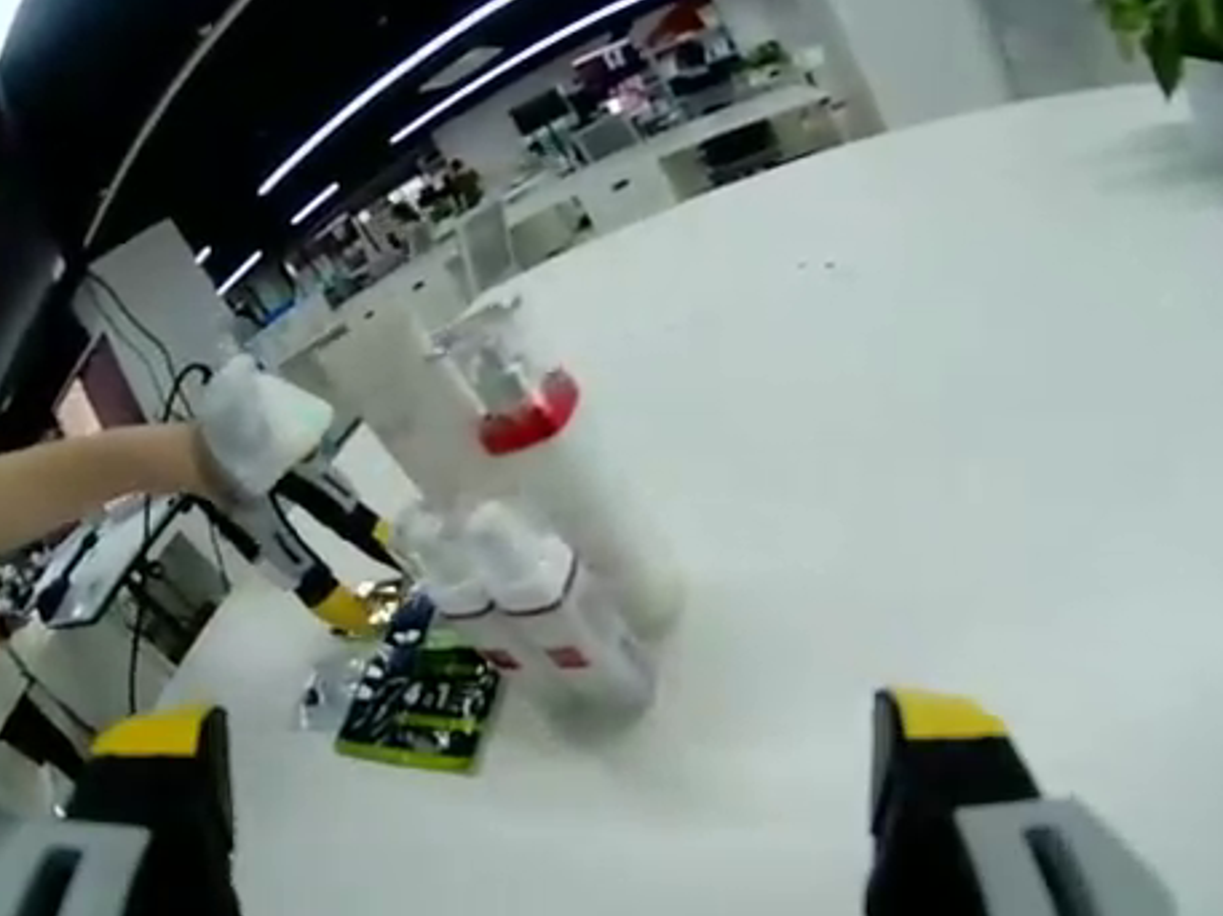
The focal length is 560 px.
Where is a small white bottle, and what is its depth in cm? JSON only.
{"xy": [544, 593], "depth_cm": 19.1}
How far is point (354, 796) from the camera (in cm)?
25.8
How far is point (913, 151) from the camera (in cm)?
63.8
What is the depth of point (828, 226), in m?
0.555
